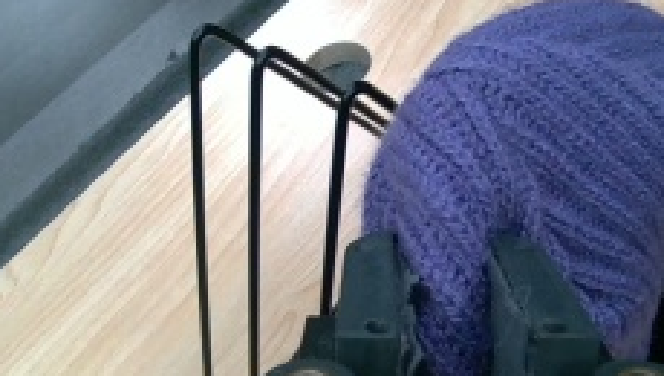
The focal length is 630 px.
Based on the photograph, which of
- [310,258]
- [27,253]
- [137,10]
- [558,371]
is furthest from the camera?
[137,10]

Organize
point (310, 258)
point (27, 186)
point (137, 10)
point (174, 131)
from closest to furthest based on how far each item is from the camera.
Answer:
1. point (310, 258)
2. point (174, 131)
3. point (27, 186)
4. point (137, 10)

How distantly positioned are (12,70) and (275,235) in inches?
58.62

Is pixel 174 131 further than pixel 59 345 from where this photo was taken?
Yes

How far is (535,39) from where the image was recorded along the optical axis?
0.400 ft

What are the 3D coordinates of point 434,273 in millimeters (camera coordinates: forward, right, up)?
(97, 16, -13)

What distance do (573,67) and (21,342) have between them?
347mm

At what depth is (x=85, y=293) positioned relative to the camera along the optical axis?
14.58 inches

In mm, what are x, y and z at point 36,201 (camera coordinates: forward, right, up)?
(1315, -597, -30)

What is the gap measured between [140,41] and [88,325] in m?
1.320

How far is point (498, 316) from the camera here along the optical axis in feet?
0.291

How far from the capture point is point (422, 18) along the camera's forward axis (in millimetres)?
450

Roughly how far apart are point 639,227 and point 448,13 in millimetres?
351

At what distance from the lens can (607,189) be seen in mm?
116

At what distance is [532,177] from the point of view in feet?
0.362

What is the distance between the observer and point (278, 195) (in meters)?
0.382

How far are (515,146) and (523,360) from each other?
0.046 meters

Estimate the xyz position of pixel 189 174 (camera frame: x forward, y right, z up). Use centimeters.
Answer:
(41.1, -9.0, 0.7)

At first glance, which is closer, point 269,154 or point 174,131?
point 269,154

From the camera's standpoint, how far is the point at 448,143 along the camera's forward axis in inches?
4.28

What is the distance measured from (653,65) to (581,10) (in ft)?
0.066

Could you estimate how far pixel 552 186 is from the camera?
113 mm

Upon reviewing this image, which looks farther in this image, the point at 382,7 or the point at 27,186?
the point at 27,186
